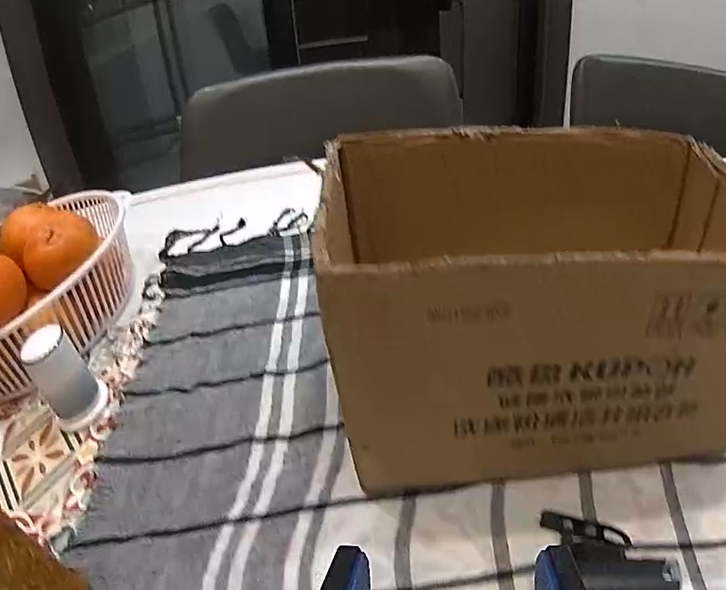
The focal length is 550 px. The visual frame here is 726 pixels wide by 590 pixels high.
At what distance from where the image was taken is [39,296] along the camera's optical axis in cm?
40.8

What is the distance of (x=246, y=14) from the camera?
1.385 m

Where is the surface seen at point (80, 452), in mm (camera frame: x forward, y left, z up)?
(354, 212, -101)

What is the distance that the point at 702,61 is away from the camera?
127.0 centimetres

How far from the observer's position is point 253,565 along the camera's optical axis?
0.872ft

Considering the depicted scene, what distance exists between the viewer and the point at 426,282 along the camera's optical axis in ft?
0.661

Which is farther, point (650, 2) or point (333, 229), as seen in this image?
point (650, 2)

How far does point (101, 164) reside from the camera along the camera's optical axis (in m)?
1.651

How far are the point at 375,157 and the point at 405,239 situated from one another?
0.196 feet

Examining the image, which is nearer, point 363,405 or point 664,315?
point 664,315

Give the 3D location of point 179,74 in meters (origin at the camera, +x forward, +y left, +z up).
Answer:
(1.486, 0.555, 0.676)

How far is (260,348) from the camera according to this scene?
406 millimetres

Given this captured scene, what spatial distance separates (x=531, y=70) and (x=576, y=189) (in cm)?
132.2

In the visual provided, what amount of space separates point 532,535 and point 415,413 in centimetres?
9.6

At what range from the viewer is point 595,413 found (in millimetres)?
245

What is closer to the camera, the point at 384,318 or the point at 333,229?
the point at 384,318

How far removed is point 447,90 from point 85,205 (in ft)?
1.457

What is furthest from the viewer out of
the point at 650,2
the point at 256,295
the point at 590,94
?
the point at 650,2

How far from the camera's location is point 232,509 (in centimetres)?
29.7

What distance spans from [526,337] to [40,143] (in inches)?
68.32

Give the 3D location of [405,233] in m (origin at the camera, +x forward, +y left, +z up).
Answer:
(0.349, -0.026, 0.040)

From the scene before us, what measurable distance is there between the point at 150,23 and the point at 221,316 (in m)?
1.352

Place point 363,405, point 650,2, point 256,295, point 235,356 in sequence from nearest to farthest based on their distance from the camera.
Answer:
point 363,405 < point 235,356 < point 256,295 < point 650,2
